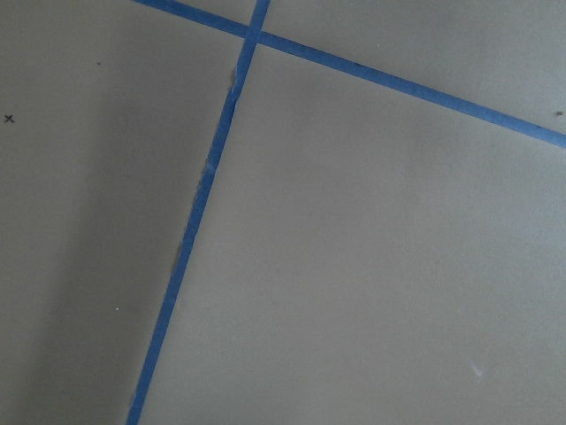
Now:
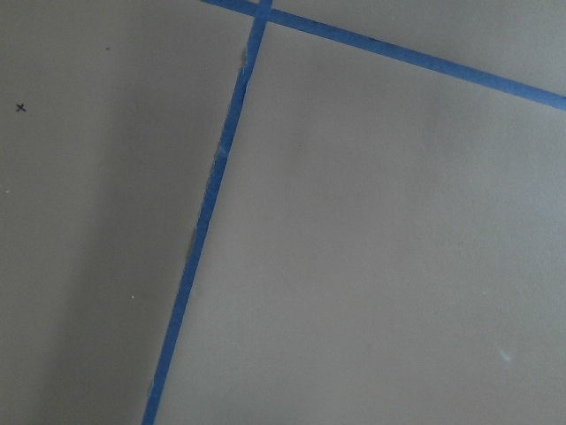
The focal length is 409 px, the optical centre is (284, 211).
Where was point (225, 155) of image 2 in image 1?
[212, 172]
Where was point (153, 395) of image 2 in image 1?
[135, 405]
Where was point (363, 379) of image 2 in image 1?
[342, 392]
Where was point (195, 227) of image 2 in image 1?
[181, 242]
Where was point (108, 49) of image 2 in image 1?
[99, 64]
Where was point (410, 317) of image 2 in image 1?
[388, 332]
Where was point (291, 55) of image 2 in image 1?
[279, 77]
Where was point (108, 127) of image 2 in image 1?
[96, 140]
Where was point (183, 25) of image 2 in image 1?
[174, 43]
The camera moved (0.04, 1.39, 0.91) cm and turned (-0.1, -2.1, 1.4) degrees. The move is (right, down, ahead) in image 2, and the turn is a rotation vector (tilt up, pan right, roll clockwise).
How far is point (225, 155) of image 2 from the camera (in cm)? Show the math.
Match in image 1: (212, 172)
Lens distortion: small
With the camera's turn undone = (212, 172) rotated by (0.1, 2.1, -1.4) degrees = (226, 173)
Shift in y = 173 − 155 = 18 px
Pixels from centre = 173 − 211 = -38 px
Depth = (focal length × move down − pixels from centre × move ahead) / shift = (409 × 1.39 − (-38) × 0.91) / 18 = (568.51 − (-34.58)) / 18 = 603.09 / 18 = 33.5 cm
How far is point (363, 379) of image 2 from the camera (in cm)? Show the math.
Match in image 1: (342, 392)
Lens distortion: small
With the camera's turn undone = (342, 392) rotated by (0.1, 2.1, -1.4) degrees = (362, 391)
Shift in y = 391 − 379 = 12 px
Pixels from centre = 391 − 211 = 180 px
Depth = (focal length × move down − pixels from centre × move ahead) / shift = (409 × 1.39 − 180 × 0.91) / 12 = (568.51 − 163.8) / 12 = 404.71 / 12 = 33.7 cm
